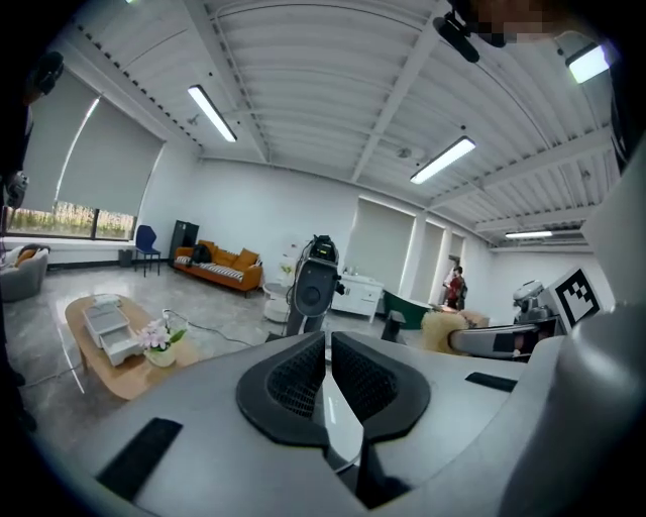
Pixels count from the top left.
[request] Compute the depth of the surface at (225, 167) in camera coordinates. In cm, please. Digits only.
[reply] 289.6
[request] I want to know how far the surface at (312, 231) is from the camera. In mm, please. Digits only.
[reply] 3139
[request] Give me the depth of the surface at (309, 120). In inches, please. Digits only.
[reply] 70.4
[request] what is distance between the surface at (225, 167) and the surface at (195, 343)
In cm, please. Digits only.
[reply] 364.3
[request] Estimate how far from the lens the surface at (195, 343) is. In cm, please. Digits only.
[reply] 103.8
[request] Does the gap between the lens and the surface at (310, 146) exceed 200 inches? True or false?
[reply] false
